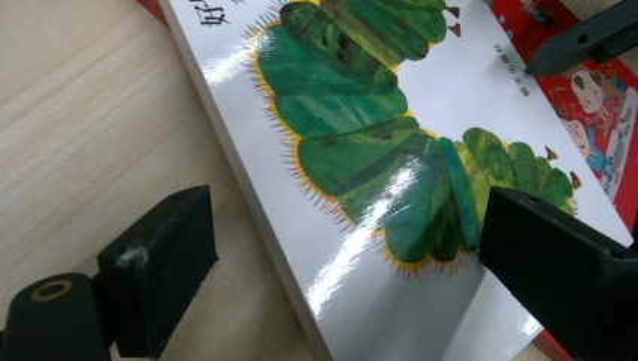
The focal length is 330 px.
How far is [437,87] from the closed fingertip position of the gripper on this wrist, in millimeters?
53

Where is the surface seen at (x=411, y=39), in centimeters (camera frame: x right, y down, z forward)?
(3.4, -5.1, 11.8)

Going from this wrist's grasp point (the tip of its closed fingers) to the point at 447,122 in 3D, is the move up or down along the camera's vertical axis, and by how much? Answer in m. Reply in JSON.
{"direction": "up", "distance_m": 0.028}

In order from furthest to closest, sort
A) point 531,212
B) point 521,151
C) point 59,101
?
1. point 521,151
2. point 59,101
3. point 531,212

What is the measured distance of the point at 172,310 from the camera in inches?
2.69

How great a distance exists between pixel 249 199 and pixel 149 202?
0.040 metres

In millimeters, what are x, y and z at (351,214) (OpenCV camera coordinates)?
(8, 9, 84)

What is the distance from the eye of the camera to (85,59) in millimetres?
106

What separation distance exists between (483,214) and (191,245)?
8.2 cm

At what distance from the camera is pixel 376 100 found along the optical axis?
109mm

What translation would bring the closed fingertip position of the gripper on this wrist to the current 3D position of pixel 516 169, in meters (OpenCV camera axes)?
(0.061, -0.012, 0.002)

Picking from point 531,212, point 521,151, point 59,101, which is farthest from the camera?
point 521,151

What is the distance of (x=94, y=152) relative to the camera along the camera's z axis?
9.9cm

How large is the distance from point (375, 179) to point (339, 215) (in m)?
0.023

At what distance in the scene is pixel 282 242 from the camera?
7.7 cm

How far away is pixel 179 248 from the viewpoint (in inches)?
2.73

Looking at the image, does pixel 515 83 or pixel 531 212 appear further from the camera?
pixel 515 83

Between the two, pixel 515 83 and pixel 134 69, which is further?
pixel 515 83

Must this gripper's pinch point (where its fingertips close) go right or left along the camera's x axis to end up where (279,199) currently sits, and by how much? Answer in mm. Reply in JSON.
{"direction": "left", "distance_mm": 19}

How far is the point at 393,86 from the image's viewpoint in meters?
0.113

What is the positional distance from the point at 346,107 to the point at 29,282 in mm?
101

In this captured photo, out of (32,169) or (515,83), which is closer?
(32,169)

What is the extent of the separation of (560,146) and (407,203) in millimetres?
74

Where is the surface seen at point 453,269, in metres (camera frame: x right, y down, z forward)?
(0.037, 0.024, 0.089)

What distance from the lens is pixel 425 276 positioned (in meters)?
0.086

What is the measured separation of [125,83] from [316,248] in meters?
0.085

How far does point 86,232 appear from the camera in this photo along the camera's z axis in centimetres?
9.4
